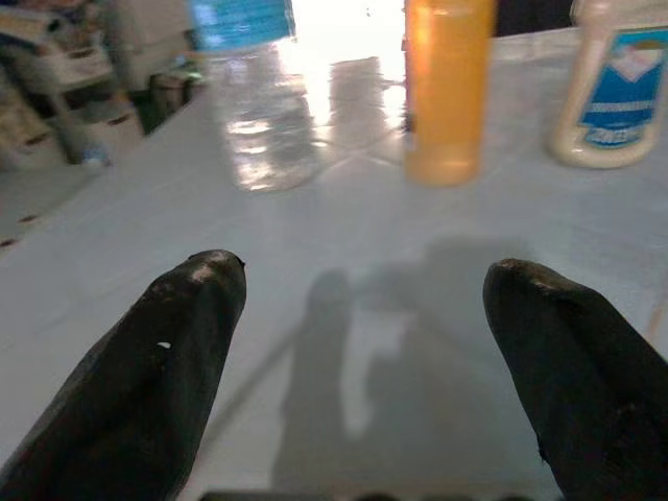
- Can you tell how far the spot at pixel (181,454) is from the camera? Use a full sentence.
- In camera coordinates, the spot at pixel (181,454) has a depth of 2.7 inches.
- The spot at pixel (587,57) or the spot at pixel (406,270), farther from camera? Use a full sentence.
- Of the spot at pixel (587,57) and the spot at pixel (406,270), the camera is farther from the spot at pixel (587,57).
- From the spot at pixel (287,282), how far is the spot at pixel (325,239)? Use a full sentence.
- In the real scene, the spot at pixel (287,282) and the spot at pixel (325,239) are separated by 1.6 inches, point to point.
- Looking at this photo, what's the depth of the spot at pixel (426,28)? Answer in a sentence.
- The distance between the camera and the spot at pixel (426,28) comes out to 9.2 inches.
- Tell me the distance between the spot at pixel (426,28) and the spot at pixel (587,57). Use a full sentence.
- distance from the spot at pixel (426,28) to the spot at pixel (587,57) is roughly 4.0 inches
